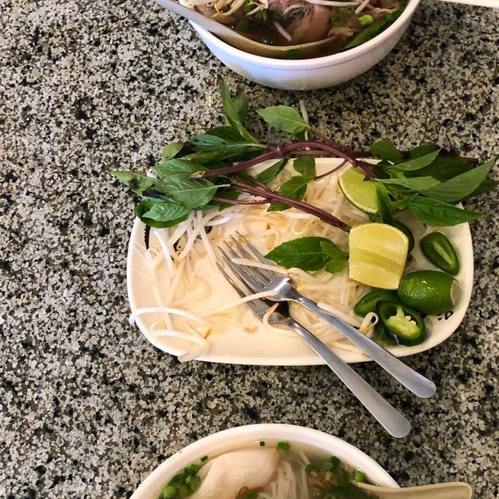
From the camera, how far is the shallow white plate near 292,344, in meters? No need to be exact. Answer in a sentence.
From the viewpoint of this photo, the shallow white plate near 292,344 is 0.65 m away.
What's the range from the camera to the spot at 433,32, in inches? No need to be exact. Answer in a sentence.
In this image, the depth of the spot at 433,32 is roughly 31 in.
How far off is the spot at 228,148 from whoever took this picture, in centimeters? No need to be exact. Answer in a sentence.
The range from the camera to the spot at 228,148 is 69 cm.
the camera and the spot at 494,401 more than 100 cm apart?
no
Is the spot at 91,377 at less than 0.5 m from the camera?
no
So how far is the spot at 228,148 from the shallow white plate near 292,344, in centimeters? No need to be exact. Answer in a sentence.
The estimated distance from the shallow white plate near 292,344 to the spot at 228,148 is 16 cm.
